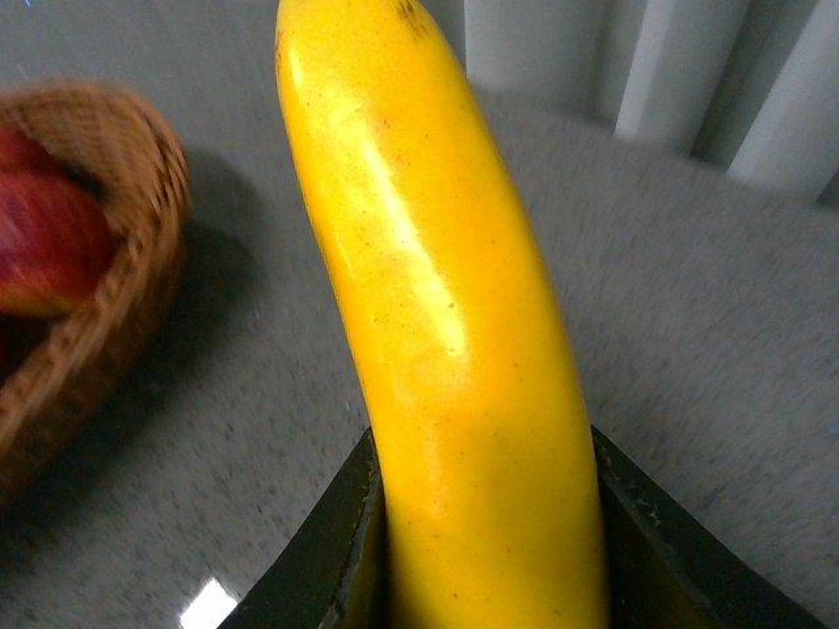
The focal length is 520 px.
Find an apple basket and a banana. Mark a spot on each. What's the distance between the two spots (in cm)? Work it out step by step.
Apple basket: at (113, 316), depth ≈ 22.8 cm
Banana: at (433, 340), depth ≈ 7.4 cm
Offset in the image plane ≈ 13.7 cm
Depth offset = 22.8 - 7.4 = 15.4 cm
Straight-line distance = sqrt(offset in the image plane^2 + depth offset^2) = sqrt(13.7^2 + 15.4^2) = 20.6 cm
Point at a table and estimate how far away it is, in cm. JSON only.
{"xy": [708, 329], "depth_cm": 25.3}
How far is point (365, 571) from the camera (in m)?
0.070
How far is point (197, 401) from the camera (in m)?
0.269
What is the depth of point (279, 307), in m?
0.292
